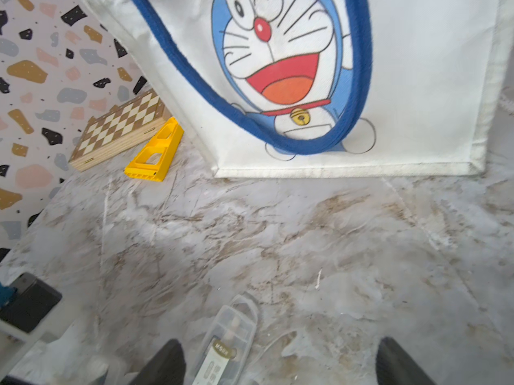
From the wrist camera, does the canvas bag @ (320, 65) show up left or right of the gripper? right
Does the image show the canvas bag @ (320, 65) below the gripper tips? no
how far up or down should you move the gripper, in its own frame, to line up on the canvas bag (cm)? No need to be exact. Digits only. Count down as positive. -8
